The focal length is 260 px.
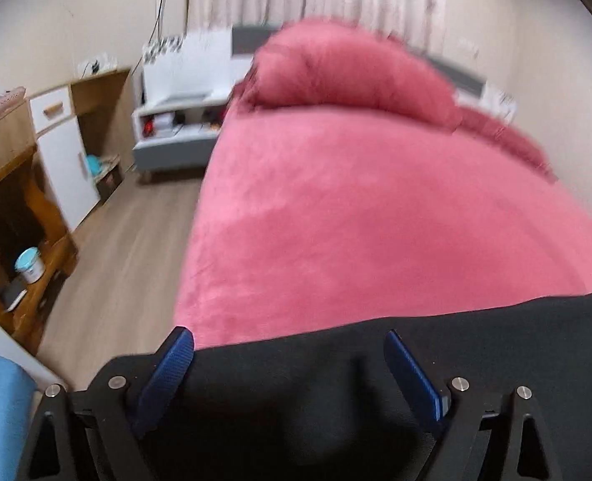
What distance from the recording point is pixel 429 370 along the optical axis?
2.75 inches

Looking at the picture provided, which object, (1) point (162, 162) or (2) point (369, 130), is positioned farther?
(1) point (162, 162)

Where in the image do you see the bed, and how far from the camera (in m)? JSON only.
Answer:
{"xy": [353, 216], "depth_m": 0.271}

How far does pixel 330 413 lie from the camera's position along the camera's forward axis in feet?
0.303

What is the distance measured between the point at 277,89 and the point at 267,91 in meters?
0.029

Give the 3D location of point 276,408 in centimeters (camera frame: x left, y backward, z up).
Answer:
(0.8, -9.2, -7.2)

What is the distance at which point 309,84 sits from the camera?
68.6cm

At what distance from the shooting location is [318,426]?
0.088 meters

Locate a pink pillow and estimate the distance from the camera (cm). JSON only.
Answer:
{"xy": [353, 75], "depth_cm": 68.1}

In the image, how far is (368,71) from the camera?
0.680 meters

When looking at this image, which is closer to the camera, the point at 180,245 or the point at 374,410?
the point at 374,410

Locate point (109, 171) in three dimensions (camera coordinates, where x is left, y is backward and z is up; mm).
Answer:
(1095, -1173, 430)

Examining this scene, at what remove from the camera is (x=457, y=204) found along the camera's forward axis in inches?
12.32

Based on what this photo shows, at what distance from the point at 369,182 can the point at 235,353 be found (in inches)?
11.47

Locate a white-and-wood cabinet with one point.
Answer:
(65, 150)

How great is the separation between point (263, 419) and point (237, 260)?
0.484ft

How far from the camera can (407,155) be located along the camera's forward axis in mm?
438

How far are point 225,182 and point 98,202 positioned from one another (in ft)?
4.171

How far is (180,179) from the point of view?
1.332 meters

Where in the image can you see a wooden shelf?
(3, 233)

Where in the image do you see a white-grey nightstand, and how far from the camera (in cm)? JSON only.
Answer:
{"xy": [178, 133], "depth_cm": 119.6}

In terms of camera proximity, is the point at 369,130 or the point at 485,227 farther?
the point at 369,130
